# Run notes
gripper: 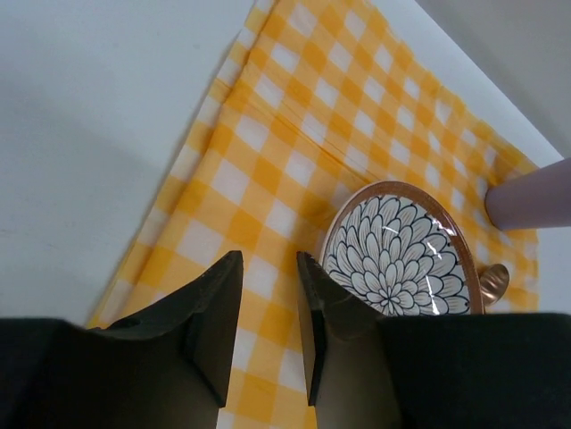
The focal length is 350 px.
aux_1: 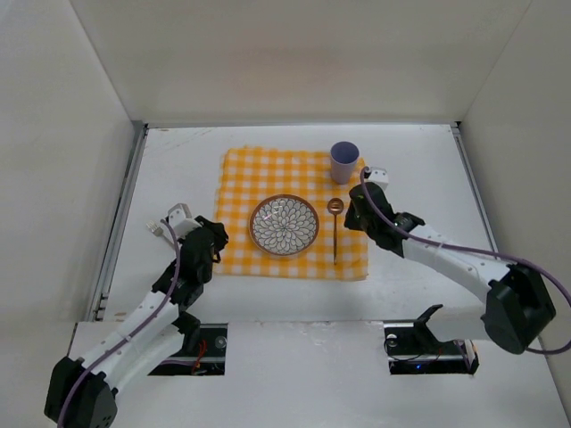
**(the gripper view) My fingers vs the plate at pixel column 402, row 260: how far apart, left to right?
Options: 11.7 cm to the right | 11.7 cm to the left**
11.7 cm to the right

